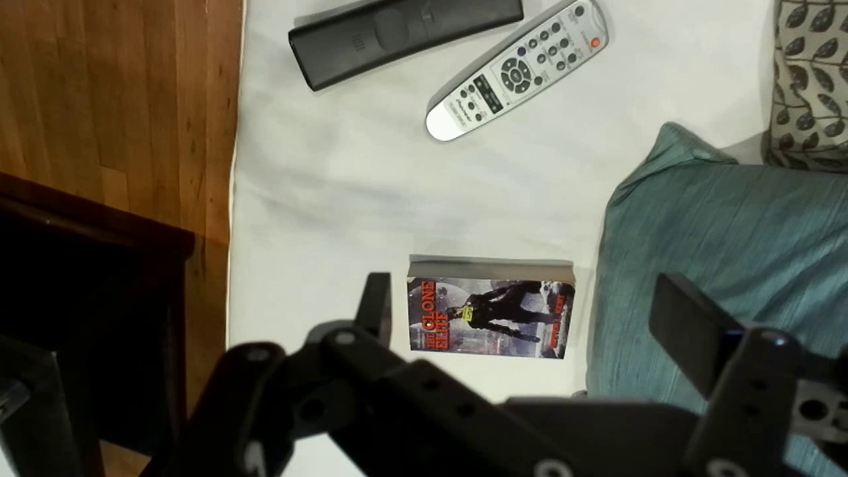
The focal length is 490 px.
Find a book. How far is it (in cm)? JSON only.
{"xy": [490, 305], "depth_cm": 50.9}
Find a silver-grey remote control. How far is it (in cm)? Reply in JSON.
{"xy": [564, 37], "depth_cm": 40.3}
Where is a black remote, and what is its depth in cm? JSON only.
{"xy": [366, 37], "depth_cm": 40.6}
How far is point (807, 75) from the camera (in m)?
0.359
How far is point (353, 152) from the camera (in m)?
0.481
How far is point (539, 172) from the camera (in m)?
0.464
